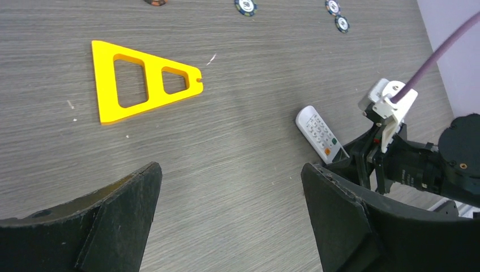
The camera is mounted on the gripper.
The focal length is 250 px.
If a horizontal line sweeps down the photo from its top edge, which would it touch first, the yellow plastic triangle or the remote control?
the yellow plastic triangle
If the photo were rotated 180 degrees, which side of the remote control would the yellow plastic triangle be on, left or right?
right
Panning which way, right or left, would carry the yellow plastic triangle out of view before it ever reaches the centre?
right
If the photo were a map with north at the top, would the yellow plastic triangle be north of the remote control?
yes
